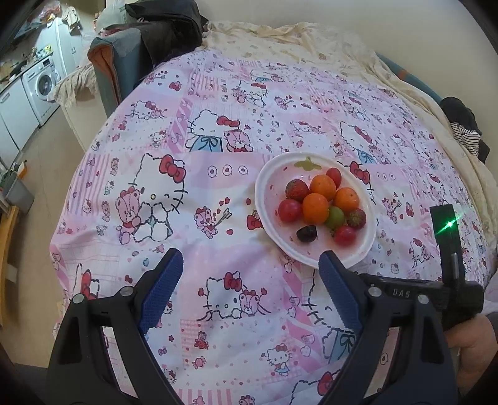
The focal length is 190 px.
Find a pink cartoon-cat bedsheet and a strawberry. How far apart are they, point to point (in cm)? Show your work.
Pink cartoon-cat bedsheet: at (249, 328), depth: about 17.0 cm
Strawberry: at (296, 190), depth: about 26.1 cm
Difference in the image plane: about 16.1 cm
Depth difference = 26.1 - 17.0 = 9.1 cm
Straight-line distance = sqrt(difference in the image plane^2 + depth difference^2) = sqrt(16.1^2 + 9.1^2) = 18.5 cm
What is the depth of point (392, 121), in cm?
49.1
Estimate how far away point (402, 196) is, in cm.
30.1
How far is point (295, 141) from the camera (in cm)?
33.3
